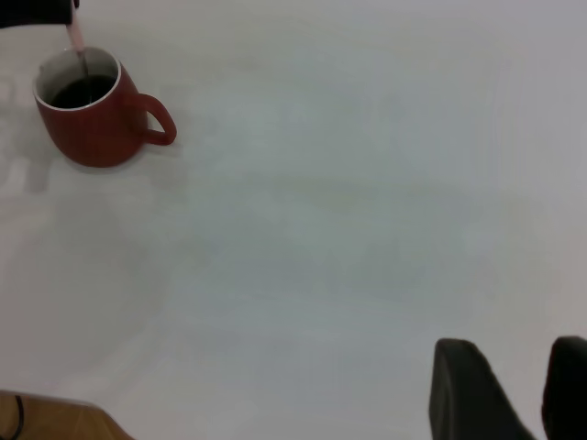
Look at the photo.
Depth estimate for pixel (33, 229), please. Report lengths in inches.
21.2 in

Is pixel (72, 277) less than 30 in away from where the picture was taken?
yep

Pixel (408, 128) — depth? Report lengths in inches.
23.8 in

